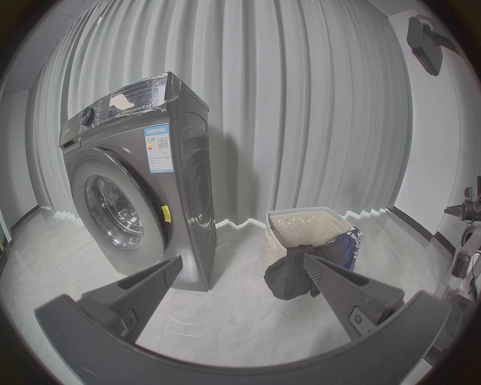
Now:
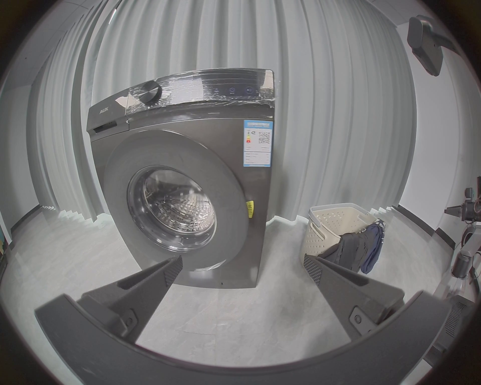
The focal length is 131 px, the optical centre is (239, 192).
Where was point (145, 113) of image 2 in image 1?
[86, 133]
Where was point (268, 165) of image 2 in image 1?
[171, 169]
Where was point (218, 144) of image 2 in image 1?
[129, 154]
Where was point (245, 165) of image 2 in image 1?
[151, 171]
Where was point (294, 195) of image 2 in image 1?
[266, 197]
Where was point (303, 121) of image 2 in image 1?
[271, 117]
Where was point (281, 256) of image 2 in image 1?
[245, 261]
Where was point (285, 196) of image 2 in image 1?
[258, 198]
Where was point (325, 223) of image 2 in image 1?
[291, 229]
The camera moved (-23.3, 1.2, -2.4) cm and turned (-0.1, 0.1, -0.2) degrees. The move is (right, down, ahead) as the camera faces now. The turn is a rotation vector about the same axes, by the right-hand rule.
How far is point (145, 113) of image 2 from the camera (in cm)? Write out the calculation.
Same point in image 1: (86, 133)
Lens distortion: too large to triangulate
Depth by eye ≈ 24.6 cm
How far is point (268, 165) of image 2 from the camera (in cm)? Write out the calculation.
Same point in image 1: (171, 169)
Lens distortion: too large to triangulate
Depth by eye ≈ 31.4 cm
